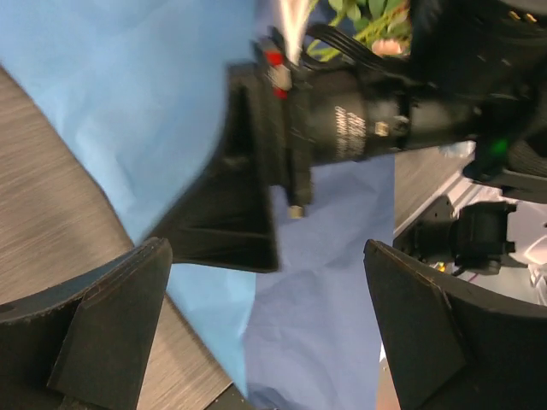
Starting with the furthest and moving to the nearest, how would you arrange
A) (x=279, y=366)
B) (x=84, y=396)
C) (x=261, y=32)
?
(x=261, y=32) > (x=279, y=366) > (x=84, y=396)

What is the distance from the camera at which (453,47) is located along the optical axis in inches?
5.45

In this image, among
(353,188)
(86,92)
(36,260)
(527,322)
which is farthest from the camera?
(353,188)

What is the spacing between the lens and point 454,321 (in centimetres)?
7.8

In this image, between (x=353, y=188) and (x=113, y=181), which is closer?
(x=113, y=181)

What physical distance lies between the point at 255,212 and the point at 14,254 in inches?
9.32

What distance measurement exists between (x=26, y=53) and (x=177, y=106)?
134 mm

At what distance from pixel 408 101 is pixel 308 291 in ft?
0.946

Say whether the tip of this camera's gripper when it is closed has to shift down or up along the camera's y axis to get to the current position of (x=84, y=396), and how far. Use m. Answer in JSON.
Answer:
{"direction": "down", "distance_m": 0.029}

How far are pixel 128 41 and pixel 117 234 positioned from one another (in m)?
0.194

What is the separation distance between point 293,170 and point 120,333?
9.8 cm

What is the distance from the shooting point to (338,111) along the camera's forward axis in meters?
0.164

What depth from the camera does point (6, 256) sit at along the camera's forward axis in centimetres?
26.9

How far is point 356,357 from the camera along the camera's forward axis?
1.399 ft

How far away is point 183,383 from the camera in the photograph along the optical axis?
1.066ft

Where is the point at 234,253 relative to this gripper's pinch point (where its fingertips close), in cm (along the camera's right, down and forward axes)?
(-1.7, 0.5, 2.0)

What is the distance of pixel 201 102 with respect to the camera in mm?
366

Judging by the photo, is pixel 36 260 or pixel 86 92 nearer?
pixel 36 260

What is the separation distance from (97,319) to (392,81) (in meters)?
0.162

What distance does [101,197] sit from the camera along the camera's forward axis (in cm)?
30.8

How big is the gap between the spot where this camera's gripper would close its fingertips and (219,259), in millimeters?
35

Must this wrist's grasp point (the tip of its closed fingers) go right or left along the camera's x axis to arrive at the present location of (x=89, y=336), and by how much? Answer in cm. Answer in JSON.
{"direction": "left", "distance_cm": 4.4}

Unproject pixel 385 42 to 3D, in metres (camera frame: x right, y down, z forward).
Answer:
(0.152, -0.227, 0.458)

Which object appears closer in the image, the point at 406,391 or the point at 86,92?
the point at 406,391

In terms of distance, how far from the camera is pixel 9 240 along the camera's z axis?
10.66 inches

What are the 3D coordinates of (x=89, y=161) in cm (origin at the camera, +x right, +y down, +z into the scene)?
(-16.9, -4.2, 30.5)

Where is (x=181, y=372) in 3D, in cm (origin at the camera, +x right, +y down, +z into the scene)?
(-9.1, 16.2, 32.5)
